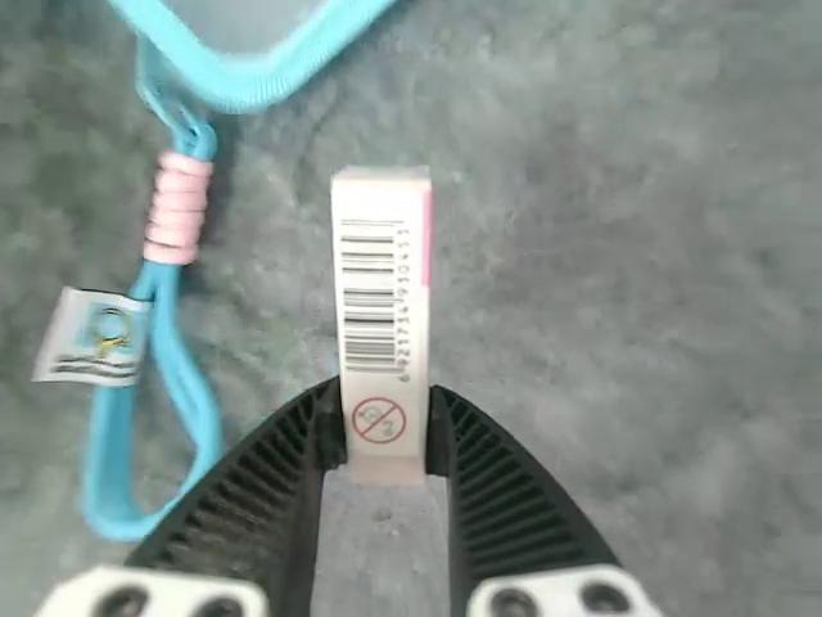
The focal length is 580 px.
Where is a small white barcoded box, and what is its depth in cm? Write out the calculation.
Pixel: (379, 257)
Edge pixels: (337, 325), (429, 325)
Size in the image = 429 - 337 = 92 px
True size: about 1.8 cm
Distance = focal length * true size / size in the image = 580 * 1.8 / 92 = 11.3 cm
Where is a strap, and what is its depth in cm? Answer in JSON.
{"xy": [113, 444], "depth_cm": 19.5}
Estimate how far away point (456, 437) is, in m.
0.115
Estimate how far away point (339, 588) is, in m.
0.205
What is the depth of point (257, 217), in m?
0.190
